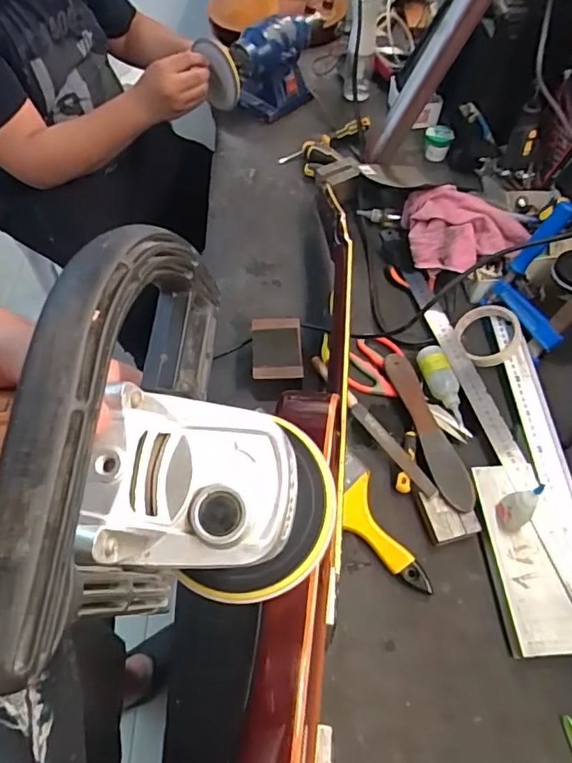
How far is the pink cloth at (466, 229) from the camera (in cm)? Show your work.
Edge pixels: (407, 234), (530, 234)
True size ≈ 18.0 cm
Apparent size = 530 - 407 = 123 px
Focal length ≈ 520 px
Distance = focal length * true size / apparent size = 520 * 18.0 / 123 = 76.1 cm
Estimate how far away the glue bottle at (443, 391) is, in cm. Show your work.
Edge pixels: (426, 346), (469, 438)
True size ≈ 13.3 cm
Apparent size = sqrt((469 - 426)^2 + (438 - 346)^2) = 102 px
Distance = focal length * true size / apparent size = 520 * 13.3 / 102 = 67.8 cm
